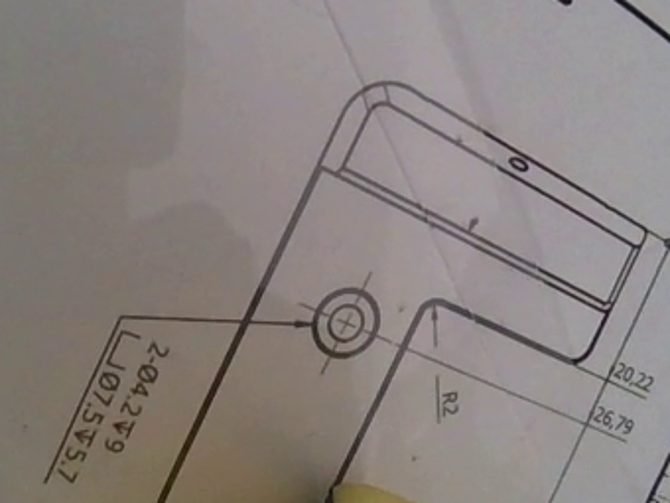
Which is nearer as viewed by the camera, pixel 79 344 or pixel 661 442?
pixel 79 344

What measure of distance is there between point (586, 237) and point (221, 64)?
0.050 meters

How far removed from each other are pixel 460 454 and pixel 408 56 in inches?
1.88

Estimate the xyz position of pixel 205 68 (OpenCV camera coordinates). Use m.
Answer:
(-0.013, -0.018, 0.075)

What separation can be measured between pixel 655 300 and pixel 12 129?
8.0 centimetres

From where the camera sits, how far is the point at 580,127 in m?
0.094

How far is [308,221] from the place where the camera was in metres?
0.083

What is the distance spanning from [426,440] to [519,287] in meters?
0.021

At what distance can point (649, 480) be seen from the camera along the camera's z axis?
0.108m

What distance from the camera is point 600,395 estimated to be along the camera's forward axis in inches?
4.00

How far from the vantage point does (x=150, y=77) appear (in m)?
0.073

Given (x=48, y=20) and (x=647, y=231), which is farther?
(x=647, y=231)

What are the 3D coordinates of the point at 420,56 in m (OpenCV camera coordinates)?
(0.009, -0.021, 0.084)

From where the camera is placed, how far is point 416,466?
9.3 cm

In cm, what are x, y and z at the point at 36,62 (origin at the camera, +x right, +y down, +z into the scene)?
(-2.7, -1.7, 6.9)

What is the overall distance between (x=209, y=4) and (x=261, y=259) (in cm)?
2.6

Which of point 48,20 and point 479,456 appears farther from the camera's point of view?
point 479,456

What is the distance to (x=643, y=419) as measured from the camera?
0.105 meters

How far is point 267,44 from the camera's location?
0.077 metres

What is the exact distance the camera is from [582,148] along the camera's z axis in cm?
9.4
